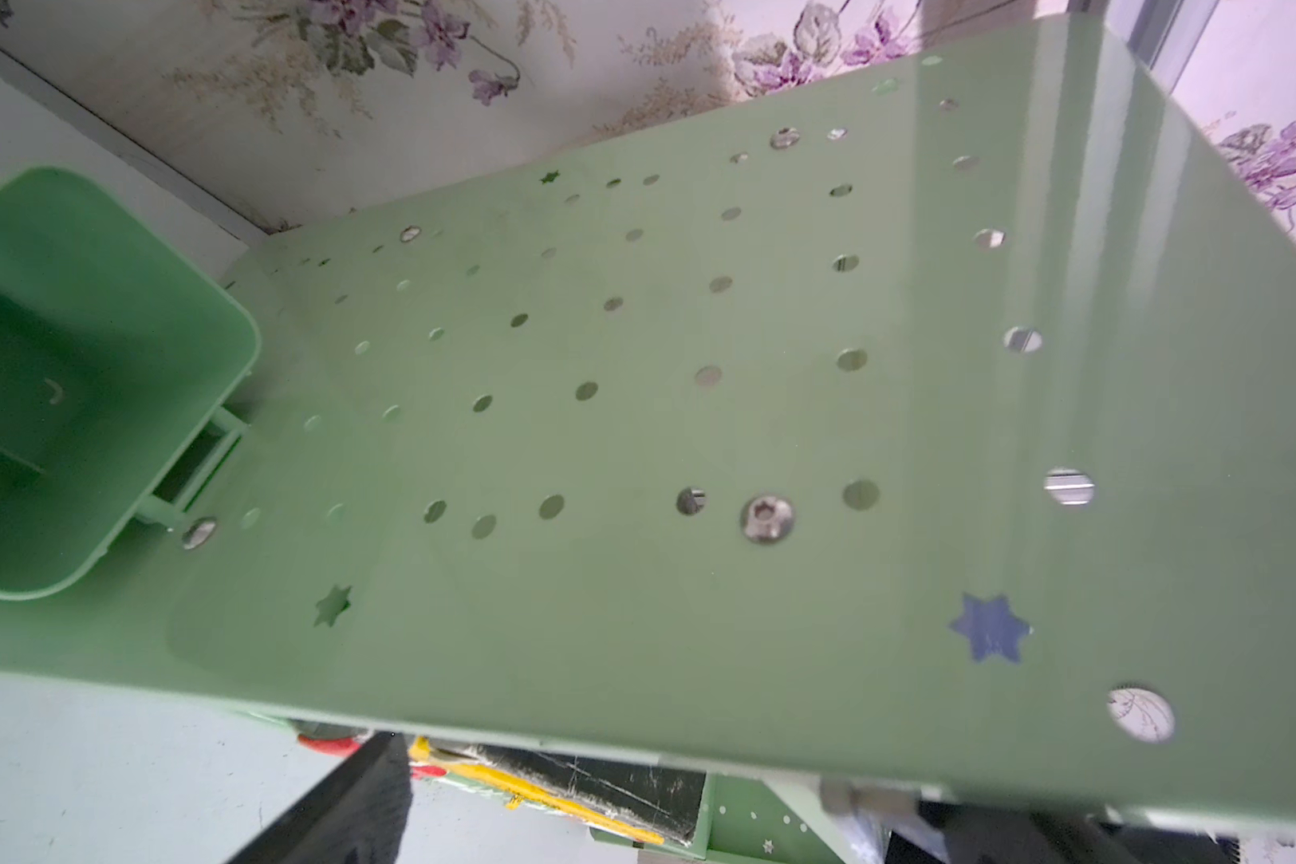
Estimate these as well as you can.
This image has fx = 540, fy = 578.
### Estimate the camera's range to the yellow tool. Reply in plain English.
The depth of the yellow tool is 18.6 cm.

